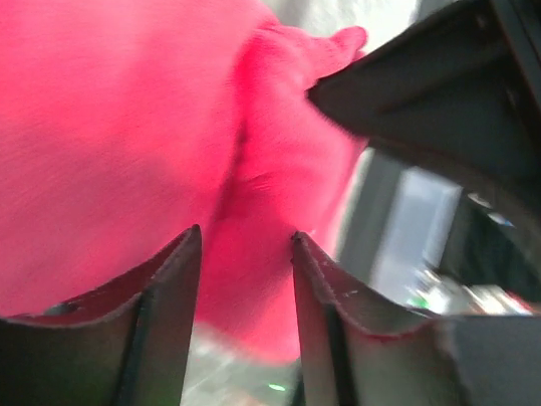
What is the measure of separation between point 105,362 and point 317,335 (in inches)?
1.79

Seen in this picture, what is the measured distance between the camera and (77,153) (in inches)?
4.75

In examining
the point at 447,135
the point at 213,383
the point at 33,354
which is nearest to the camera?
the point at 33,354

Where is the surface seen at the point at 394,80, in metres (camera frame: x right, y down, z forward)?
(0.050, -0.049, 0.157)

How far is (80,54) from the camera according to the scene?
0.371 feet

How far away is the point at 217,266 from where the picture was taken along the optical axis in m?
0.158

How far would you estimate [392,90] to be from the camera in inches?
6.18

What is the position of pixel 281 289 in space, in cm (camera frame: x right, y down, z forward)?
(0.4, 3.4, 15.7)

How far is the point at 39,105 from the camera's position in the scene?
108 millimetres

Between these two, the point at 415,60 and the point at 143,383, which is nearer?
the point at 143,383

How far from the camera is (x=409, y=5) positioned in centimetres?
32.5

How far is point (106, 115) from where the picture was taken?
0.124 meters

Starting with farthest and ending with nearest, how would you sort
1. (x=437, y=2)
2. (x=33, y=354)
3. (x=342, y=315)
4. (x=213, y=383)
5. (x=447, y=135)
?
(x=437, y=2) > (x=213, y=383) > (x=447, y=135) > (x=342, y=315) > (x=33, y=354)

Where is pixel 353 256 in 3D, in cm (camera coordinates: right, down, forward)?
(7.8, 5.0, 37.0)

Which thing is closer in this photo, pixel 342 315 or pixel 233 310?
pixel 342 315

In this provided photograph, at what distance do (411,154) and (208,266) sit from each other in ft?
0.307

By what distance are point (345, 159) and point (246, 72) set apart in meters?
0.055

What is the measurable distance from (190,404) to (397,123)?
0.184 m

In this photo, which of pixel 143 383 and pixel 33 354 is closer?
pixel 33 354

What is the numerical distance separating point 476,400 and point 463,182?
13.8cm

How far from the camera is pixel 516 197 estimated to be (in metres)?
0.126

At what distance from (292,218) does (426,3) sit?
304 millimetres

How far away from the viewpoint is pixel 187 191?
0.503ft
